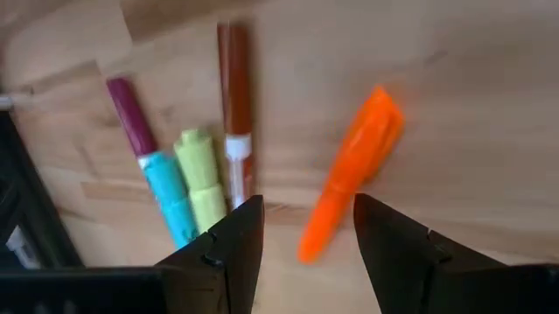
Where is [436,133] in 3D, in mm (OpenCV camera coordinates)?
(52, -8, 94)

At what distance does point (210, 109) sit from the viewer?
14.0 cm

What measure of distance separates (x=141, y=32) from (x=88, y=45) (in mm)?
51

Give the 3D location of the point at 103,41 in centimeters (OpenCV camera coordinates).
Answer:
(-10.0, -6.6, 16.1)

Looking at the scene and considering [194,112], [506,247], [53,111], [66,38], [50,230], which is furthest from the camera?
[50,230]

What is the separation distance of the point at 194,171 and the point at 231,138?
0.101ft

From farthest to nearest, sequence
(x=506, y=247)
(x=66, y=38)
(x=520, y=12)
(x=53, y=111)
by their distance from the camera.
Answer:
1. (x=53, y=111)
2. (x=66, y=38)
3. (x=506, y=247)
4. (x=520, y=12)

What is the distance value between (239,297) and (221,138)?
3.41 inches

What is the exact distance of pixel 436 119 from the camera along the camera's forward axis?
0.092 metres

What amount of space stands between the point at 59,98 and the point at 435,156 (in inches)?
9.83

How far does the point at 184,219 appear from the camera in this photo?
0.165 metres

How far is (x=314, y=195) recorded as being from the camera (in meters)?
0.128

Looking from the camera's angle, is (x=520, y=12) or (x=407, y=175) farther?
(x=407, y=175)

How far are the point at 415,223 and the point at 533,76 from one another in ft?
0.169

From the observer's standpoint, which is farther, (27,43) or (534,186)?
(27,43)

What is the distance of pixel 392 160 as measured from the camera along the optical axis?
104 millimetres

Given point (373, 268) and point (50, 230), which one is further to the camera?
point (50, 230)

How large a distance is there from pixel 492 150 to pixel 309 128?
0.205 feet

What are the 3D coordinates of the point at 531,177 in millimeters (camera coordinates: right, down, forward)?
(77, 6, 85)

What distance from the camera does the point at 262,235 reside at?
0.097m

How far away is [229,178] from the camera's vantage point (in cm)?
15.1

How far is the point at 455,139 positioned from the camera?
9.2 cm

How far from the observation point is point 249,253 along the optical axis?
8.0 cm
